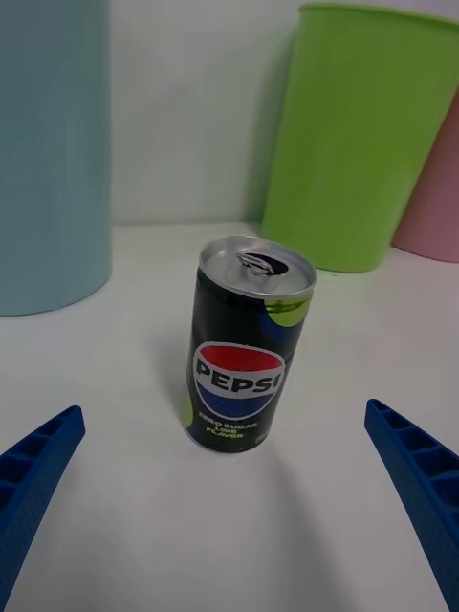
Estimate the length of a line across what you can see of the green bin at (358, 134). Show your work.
Actual span ≈ 14.4 cm
Edges: (280, 125), (428, 152)
Apparent span = sqrt((428 - 280)^2 + (152 - 125)^2) = 150 px
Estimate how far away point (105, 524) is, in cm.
16.3
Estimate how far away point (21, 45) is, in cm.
18.7
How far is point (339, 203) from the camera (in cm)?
36.1
